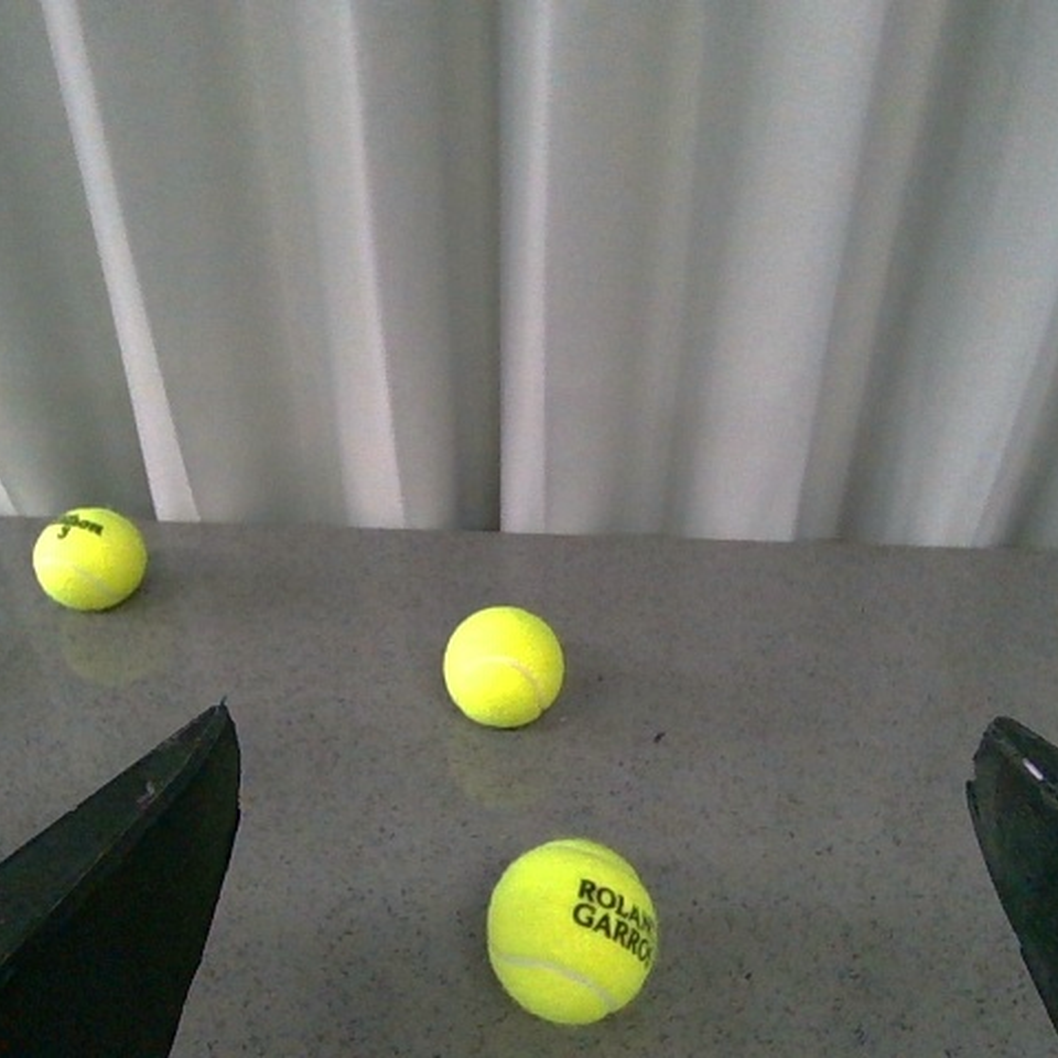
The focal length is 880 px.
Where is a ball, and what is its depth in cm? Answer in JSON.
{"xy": [574, 935], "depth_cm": 32.4}
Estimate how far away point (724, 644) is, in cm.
57.3
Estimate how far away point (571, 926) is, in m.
0.33
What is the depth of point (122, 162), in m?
0.55
